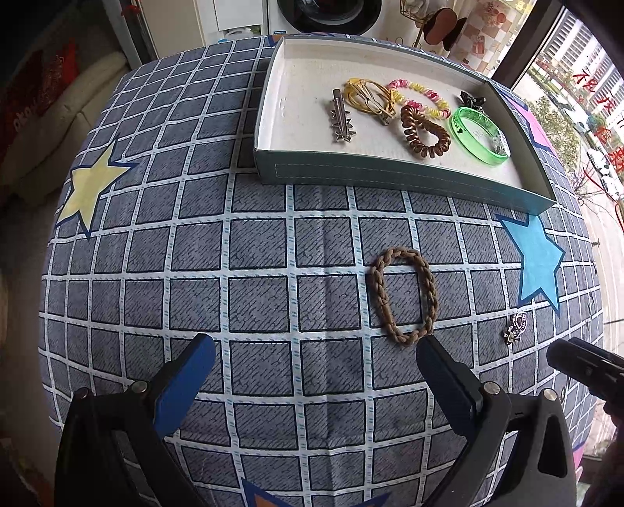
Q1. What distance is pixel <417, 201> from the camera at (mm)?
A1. 168 millimetres

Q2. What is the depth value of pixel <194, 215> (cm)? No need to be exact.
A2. 15 centimetres

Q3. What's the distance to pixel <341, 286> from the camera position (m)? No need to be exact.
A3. 0.15 metres

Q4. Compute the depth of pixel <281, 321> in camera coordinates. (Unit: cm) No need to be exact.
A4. 14 centimetres

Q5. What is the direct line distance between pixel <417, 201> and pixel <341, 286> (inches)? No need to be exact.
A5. 4 inches

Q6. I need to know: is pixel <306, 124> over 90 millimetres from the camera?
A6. yes

